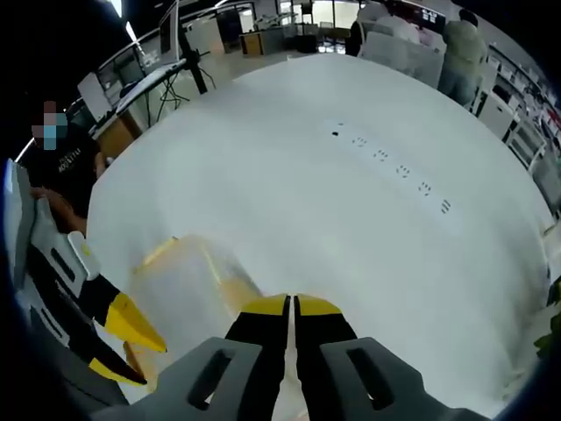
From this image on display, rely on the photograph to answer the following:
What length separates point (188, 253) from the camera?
20.6 cm

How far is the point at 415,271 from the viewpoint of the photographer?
6.47 inches

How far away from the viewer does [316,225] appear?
0.680 feet

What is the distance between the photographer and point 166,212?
0.798ft

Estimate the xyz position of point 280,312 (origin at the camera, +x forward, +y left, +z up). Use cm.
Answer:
(8.0, 0.4, -4.7)

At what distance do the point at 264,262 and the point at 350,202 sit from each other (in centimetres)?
12.3

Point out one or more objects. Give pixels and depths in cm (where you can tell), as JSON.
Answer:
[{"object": "container", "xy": [180, 285], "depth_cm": 18.7}, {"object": "round white table", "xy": [350, 193], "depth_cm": 22.3}, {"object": "person", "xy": [62, 167]}]

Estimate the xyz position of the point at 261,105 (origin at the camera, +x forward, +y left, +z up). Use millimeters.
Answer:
(364, 59, 243)

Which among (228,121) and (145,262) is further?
(228,121)

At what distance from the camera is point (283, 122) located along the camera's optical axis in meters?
0.317

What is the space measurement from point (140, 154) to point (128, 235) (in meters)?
0.255

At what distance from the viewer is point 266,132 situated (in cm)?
30.6

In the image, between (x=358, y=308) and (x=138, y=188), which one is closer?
(x=358, y=308)

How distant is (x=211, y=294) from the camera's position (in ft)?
0.589

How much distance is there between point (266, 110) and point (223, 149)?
0.135 metres

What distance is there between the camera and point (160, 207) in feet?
0.823

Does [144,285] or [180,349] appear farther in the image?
[144,285]

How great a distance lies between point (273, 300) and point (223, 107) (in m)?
0.460
